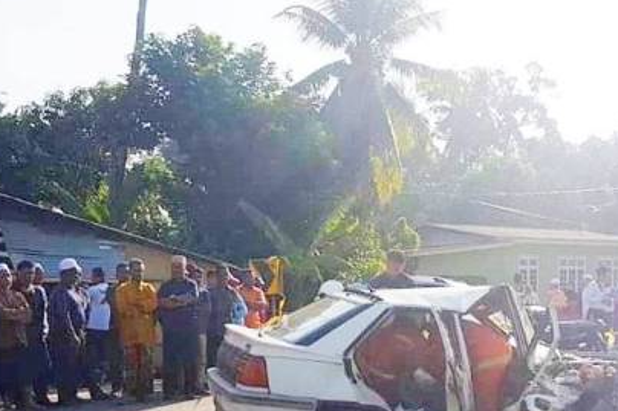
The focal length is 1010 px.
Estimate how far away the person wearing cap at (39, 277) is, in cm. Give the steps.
Edge pixels: (38, 262), (40, 288)
Physical size ≈ 29.9 cm
Size in the image = √((40 - 38)² + (288 - 262)²) = 26 px
Distance from the camera = focal length · physical size / size in the image = 1010 · 29.9 / 26 = 1161.5 cm
